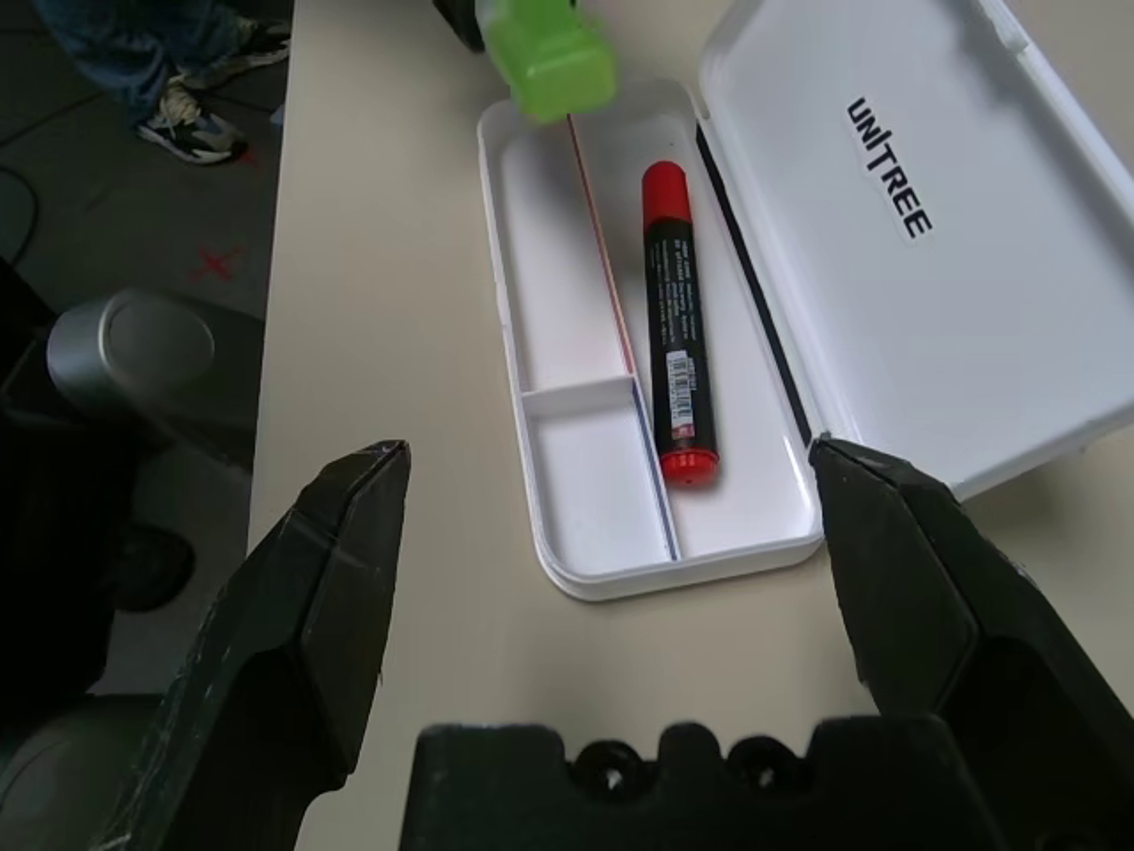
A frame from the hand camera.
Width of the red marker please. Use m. approximately 0.017 m
